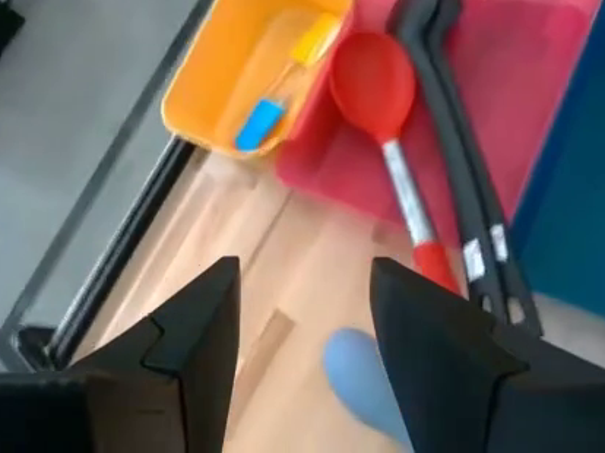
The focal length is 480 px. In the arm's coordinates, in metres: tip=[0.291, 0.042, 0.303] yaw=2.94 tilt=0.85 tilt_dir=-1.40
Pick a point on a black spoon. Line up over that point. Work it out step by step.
Black spoon: pixel (437, 89)
Spot straight below the gripper: (428, 369)
Error right in the picture ≈ 0.041 m
Error up in the picture ≈ 0.205 m
Picture right, in the arm's axes = (cos(yaw), sin(yaw)) = (cos(2.94), sin(2.94)) = (-0.980, 0.200)
Picture up, in the arm's axes = (-sin(yaw), cos(yaw)) = (-0.200, -0.980)
Move = error right × picture right + error up × picture up = 0.041 × (-0.980, 0.200) + 0.205 × (-0.200, -0.980) = (-0.081, -0.193) m
Goal = tip + move = (0.291, 0.042) + (-0.081, -0.193) = (0.210, -0.151) m
Distance to move = √((-0.081)² + (-0.193)²) = 0.209 m
Lined up to begin with (within 0.02 m)? 0.209 ≥ 0.02, so no
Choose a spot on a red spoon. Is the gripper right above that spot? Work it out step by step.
Red spoon: pixel (379, 81)
Spot straight below the gripper: (428, 369)
Error right in the picture ≈ -0.005 m
Error up in the picture ≈ 0.234 m
Picture right, in the arm's axes = (cos(yaw), sin(yaw)) = (cos(2.94), sin(2.94)) = (-0.980, 0.200)
Picture up, in the arm's axes = (-sin(yaw), cos(yaw)) = (-0.200, -0.980)
Move = error right × picture right + error up × picture up = -0.005 × (-0.980, 0.200) + 0.234 × (-0.200, -0.980) = (-0.042, -0.230) m
Goal = tip + move = (0.291, 0.042) + (-0.042, -0.230) = (0.249, -0.188) m
Distance to move = √((-0.042)² + (-0.230)²) = 0.234 m
Lined up (within 0.02 m)? 0.234 ≥ 0.02, so no
